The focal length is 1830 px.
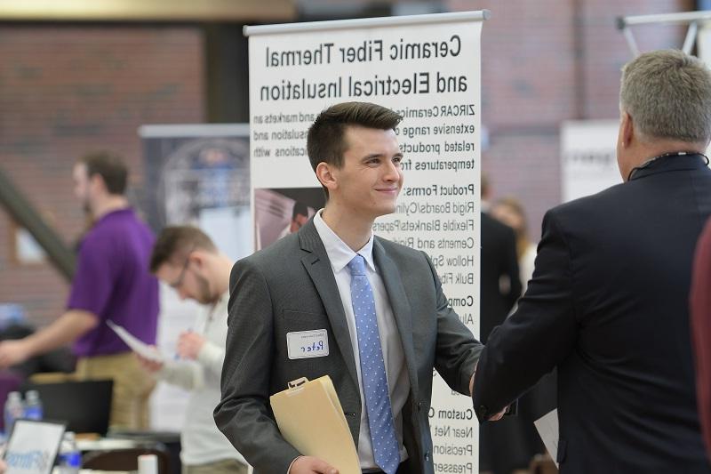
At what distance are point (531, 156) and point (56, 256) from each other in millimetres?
6410

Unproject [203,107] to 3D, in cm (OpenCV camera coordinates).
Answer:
(-151, -129, 1816)

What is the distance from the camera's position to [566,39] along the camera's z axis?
706 inches

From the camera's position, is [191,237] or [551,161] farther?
[551,161]

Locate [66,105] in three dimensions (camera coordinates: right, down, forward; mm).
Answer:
(-2837, -1290, 17965)

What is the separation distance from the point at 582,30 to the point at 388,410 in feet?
46.2

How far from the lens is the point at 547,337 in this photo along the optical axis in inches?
141

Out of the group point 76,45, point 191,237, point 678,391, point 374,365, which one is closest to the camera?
point 678,391

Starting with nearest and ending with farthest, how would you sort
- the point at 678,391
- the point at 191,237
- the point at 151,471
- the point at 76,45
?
the point at 678,391
the point at 151,471
the point at 191,237
the point at 76,45

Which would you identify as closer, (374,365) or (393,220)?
(374,365)

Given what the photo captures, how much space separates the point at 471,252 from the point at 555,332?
2.28m

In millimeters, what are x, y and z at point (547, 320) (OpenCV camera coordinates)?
(372, 162, 3545)

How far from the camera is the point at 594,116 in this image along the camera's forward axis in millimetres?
18018

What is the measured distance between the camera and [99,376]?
10.0 meters

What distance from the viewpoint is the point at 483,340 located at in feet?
31.5

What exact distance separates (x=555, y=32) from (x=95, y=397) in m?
10.6

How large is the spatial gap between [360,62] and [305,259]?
186 cm

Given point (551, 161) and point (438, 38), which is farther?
point (551, 161)

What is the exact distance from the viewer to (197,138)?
43.0 feet

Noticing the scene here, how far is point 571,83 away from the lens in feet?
59.1

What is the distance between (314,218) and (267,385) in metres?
0.48

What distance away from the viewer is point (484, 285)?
10.4 m

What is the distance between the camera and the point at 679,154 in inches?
142
